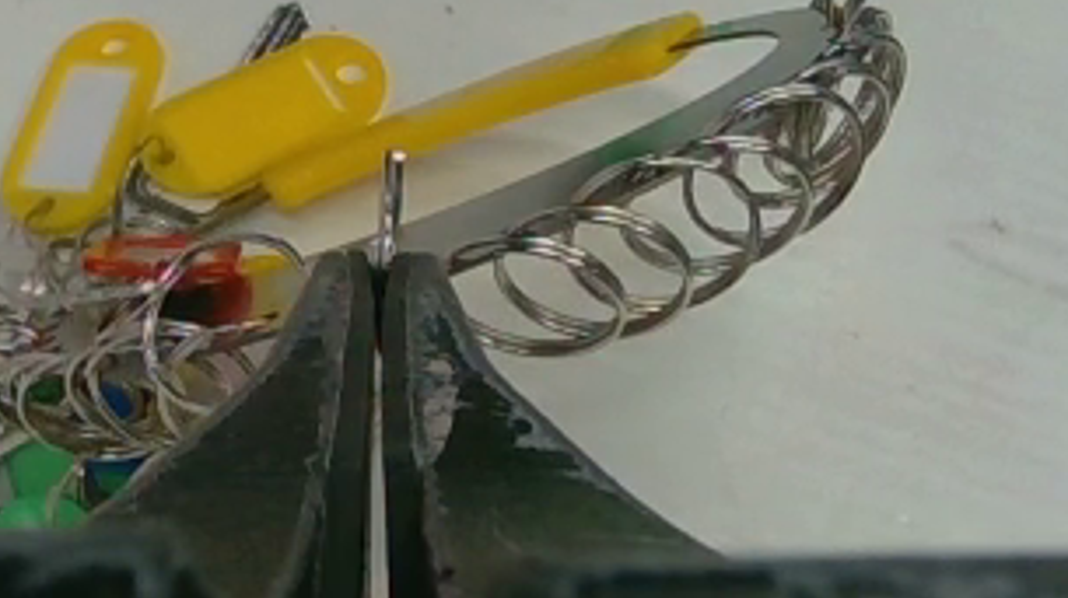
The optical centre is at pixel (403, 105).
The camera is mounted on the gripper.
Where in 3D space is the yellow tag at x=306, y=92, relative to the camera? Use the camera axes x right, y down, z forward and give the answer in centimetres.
(-1.8, -0.2, 25.3)
